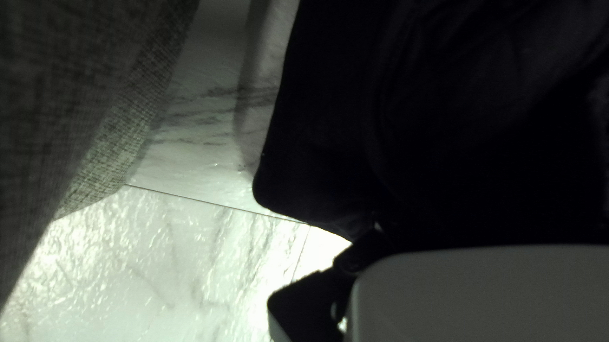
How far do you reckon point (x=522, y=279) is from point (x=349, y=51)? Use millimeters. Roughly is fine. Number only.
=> 115
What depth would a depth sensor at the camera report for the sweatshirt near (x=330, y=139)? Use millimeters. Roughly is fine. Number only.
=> 148
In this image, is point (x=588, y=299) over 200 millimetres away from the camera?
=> no
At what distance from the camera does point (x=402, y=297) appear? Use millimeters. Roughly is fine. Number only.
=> 68
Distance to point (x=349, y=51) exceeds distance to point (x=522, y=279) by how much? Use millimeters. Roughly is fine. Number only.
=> 81
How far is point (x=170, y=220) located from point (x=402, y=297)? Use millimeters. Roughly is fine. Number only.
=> 134
